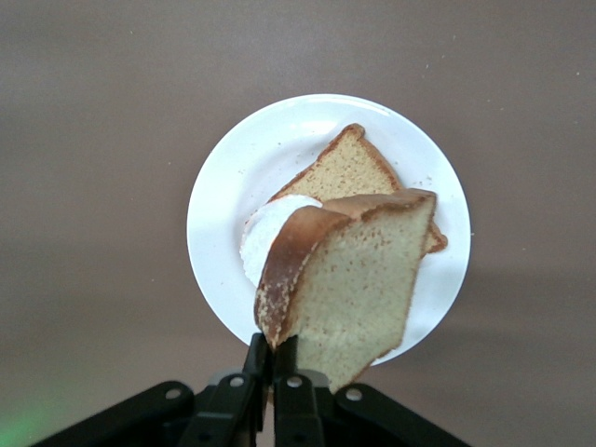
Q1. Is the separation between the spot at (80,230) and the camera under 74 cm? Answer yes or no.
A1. Yes.

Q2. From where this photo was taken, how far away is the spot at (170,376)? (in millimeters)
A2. 373 mm.

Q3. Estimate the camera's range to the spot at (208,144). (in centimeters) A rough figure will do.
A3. Somewhere near 32 cm.

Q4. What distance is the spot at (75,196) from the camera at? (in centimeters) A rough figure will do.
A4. That's 35 cm.

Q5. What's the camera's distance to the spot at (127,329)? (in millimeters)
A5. I'd estimate 371 mm.

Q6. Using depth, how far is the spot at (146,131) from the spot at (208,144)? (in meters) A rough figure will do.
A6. Roughly 0.06 m in a straight line.

